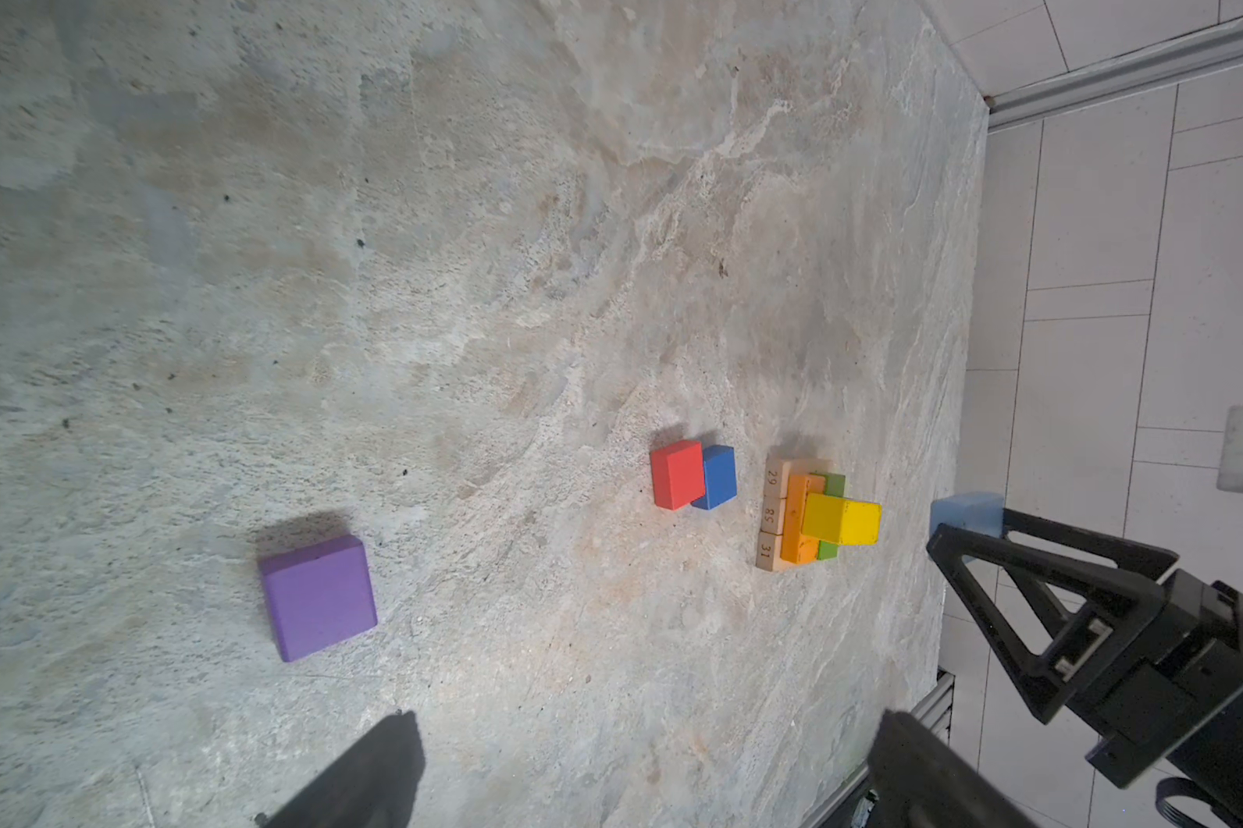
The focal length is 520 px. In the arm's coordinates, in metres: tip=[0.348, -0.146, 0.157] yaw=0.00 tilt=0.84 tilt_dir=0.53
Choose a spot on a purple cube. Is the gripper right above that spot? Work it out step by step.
Purple cube: at (317, 583)
Going straight down, the gripper lands at: (368, 562)
Gap right in the image ≈ -0.020 m
Gap up in the image ≈ 0.001 m
Image right, in the arm's axes = (cos(yaw), sin(yaw)) = (cos(0.00), sin(0.00)) = (1.000, 0.000)
Image up, in the arm's axes = (-sin(yaw), cos(yaw)) = (0.000, 1.000)
Move = gap right × image right + gap up × image up = -0.020 × (1.000, 0.000) + 0.001 × (0.000, 1.000) = (-0.020, 0.001) m
Goal = tip + move = (0.348, -0.146) + (-0.020, 0.001) = (0.328, -0.145) m
Distance to move = √((-0.020)² + 0.001²) = 0.02002 m
Lined up (within 0.02 m)? 0.02002 ≥ 0.02, so no
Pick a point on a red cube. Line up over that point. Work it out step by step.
Red cube: at (676, 460)
Going straight down, the gripper lands at: (368, 562)
Gap right in the image ≈ 0.154 m
Gap up in the image ≈ 0.025 m
Image right, in the arm's axes = (cos(yaw), sin(yaw)) = (cos(0.00), sin(0.00)) = (1.000, 0.000)
Image up, in the arm's axes = (-sin(yaw), cos(yaw)) = (0.000, 1.000)
Move = gap right × image right + gap up × image up = 0.154 × (1.000, 0.000) + 0.025 × (0.000, 1.000) = (0.154, 0.025) m
Goal = tip + move = (0.348, -0.146) + (0.154, 0.025) = (0.502, -0.121) m
Distance to move = √(0.154² + 0.025²) = 0.156 m
Lined up before the move (within 0.02 m)? 0.156 ≥ 0.02, so no
